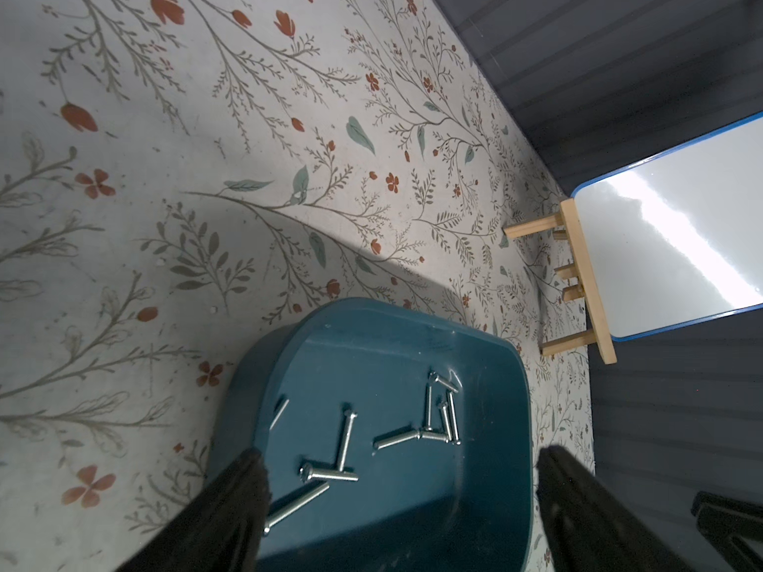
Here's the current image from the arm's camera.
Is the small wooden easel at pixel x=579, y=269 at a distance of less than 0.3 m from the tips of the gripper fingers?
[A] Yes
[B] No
[B] No
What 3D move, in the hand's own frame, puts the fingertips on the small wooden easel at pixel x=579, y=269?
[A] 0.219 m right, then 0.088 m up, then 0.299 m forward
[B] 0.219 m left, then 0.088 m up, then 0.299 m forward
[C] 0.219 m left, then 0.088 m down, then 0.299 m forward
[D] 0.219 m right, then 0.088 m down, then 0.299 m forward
[D] 0.219 m right, then 0.088 m down, then 0.299 m forward
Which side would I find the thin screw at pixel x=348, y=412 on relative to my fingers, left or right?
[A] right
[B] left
[B] left
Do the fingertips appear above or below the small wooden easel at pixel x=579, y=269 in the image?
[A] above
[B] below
[B] below
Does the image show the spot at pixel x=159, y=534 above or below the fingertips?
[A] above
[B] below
[B] below
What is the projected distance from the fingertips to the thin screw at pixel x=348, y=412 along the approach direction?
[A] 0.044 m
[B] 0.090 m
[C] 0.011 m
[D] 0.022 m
[B] 0.090 m
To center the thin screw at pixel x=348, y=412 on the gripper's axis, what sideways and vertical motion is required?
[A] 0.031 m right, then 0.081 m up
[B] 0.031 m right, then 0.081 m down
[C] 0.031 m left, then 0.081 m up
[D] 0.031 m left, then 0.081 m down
[D] 0.031 m left, then 0.081 m down
